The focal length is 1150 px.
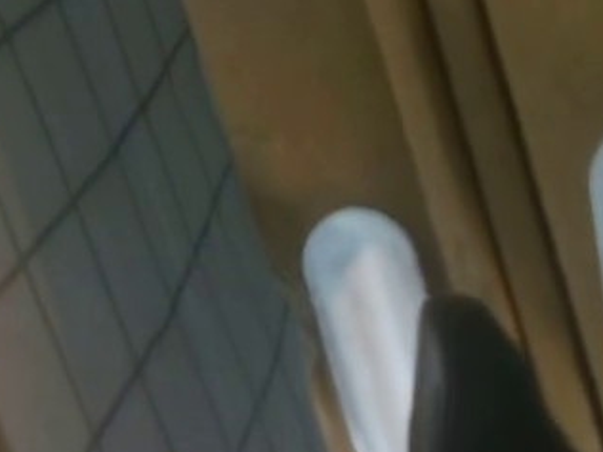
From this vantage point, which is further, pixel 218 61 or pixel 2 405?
pixel 2 405

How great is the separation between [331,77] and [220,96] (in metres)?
0.02

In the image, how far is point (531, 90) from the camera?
14.4cm

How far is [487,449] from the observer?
0.271 feet

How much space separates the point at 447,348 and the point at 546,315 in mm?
56

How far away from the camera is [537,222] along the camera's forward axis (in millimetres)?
151

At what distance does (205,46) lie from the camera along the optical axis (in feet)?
0.53

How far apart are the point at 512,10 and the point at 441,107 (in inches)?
0.62

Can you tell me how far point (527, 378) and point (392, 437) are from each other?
0.07 m

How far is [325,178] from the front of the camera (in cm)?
16.2

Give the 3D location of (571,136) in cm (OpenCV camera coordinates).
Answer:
(3.2, -1.1, 14.4)

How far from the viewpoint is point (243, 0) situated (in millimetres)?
157

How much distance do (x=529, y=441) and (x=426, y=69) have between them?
2.90 inches

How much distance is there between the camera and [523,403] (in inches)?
3.59

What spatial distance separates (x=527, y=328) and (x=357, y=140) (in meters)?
0.03

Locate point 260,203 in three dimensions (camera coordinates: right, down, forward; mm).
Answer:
(-6, -3, 167)

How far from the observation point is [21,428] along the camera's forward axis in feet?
0.70

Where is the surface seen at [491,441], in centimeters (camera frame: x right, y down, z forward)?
(1.3, 1.5, 8.4)

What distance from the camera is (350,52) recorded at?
153 millimetres

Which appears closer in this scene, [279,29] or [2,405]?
[279,29]
